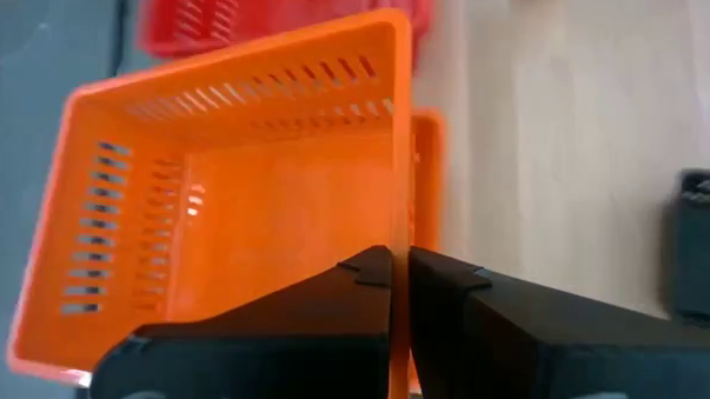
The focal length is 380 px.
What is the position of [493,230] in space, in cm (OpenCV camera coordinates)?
(13.7, 3.0, 37.2)

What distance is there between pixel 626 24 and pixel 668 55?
0.052 m

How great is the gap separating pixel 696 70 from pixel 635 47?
55 millimetres

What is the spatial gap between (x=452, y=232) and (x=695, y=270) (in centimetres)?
19.7

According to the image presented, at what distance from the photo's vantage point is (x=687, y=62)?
0.346 metres

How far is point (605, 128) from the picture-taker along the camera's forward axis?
0.358 metres

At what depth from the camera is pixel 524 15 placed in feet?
1.369

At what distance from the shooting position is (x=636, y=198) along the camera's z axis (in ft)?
1.095

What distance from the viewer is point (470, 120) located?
40.9 cm

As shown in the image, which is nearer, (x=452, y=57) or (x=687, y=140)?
(x=687, y=140)

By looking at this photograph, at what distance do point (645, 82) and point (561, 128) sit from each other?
87 millimetres

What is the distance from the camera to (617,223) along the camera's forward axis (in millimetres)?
335

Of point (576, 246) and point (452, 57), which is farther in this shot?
point (452, 57)

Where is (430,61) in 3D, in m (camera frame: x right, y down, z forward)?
(0.089, -0.162, 0.445)

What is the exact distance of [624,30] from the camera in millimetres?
374

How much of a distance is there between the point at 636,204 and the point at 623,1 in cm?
21.5

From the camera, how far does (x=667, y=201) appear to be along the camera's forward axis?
32.4cm

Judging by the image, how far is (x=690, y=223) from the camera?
30.5 centimetres

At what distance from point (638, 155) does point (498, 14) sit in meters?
0.216

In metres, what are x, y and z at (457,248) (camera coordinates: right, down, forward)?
(0.103, 0.050, 0.380)
